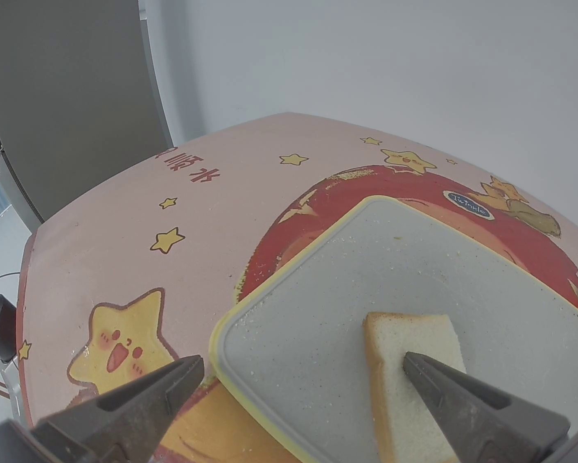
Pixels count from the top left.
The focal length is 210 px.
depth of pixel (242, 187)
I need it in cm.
22.2 centimeters.
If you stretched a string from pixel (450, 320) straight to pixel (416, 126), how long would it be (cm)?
36.8 centimeters.
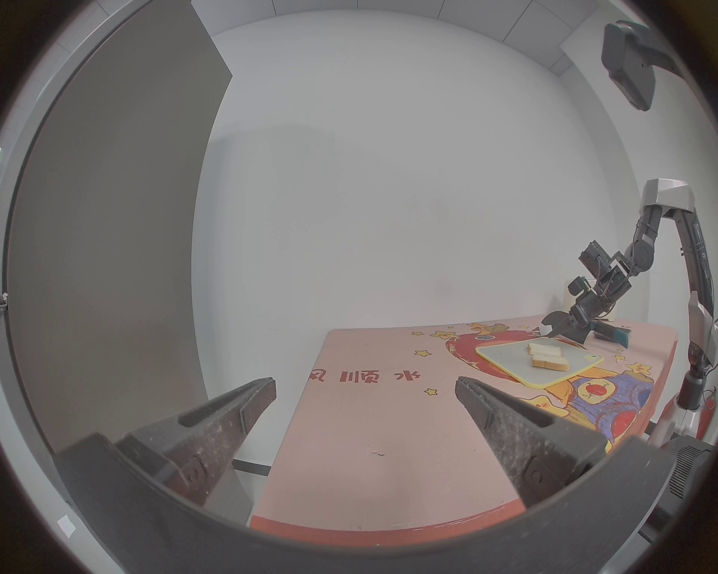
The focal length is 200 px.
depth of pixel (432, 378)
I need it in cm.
29.6 centimeters.
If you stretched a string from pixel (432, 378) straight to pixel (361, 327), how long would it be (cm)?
36.2 centimeters.
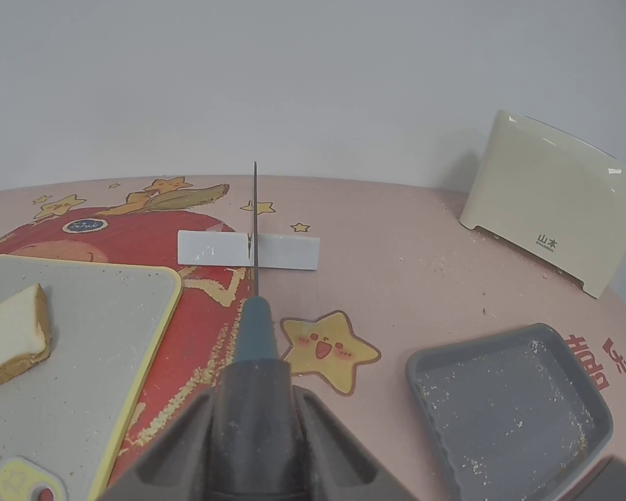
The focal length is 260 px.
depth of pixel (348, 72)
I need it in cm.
34.6 centimeters.
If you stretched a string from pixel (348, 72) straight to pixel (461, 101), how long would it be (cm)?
20.6 centimeters.
